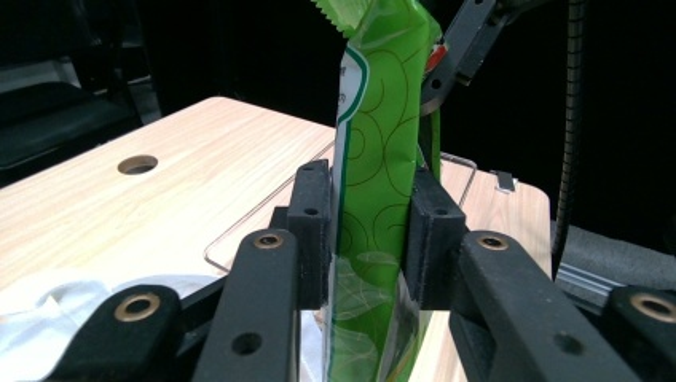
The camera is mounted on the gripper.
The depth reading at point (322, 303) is 3 in.
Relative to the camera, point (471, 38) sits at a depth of 4 in.
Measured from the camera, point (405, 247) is 4 in away.
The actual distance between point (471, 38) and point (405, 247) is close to 3 in.
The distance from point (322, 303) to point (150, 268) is 12 in.
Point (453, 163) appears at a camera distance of 21 in.
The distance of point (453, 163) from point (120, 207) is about 18 in.
